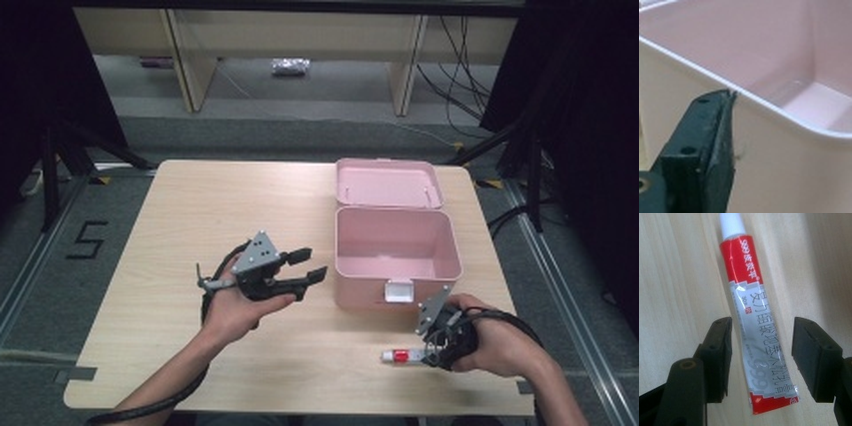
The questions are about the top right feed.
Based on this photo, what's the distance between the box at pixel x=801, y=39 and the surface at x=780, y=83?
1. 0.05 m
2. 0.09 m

1

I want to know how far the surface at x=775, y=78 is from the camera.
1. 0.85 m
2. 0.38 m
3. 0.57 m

2

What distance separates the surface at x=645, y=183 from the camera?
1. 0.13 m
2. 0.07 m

2

